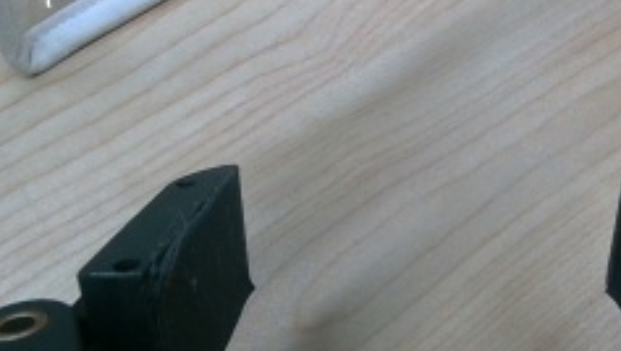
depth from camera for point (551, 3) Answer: The depth is 149 millimeters.
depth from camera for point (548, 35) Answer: The depth is 145 millimeters.
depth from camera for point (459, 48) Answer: The depth is 147 millimeters.
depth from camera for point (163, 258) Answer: The depth is 69 millimeters.
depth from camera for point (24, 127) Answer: The depth is 154 millimeters.
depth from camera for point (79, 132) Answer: The depth is 151 millimeters.
